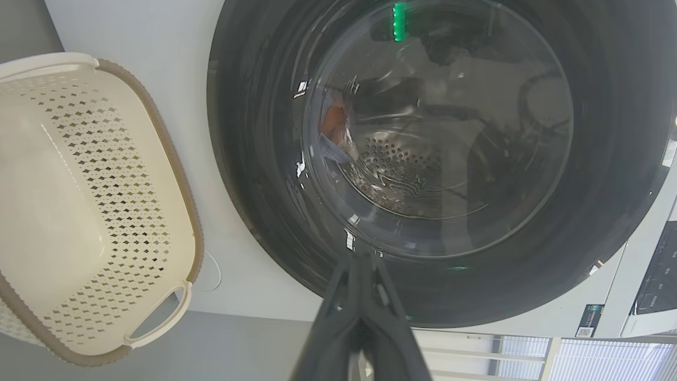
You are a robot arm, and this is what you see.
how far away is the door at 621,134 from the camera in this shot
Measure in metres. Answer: The door at 621,134 sits about 0.288 m away.
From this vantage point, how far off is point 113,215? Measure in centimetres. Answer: I'd say 47.7 cm.
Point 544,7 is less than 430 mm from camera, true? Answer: yes
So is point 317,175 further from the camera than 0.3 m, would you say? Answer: yes
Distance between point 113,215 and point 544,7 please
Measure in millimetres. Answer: Close to 558 mm.
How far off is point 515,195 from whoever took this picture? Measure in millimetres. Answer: Roughly 370 mm from the viewpoint.
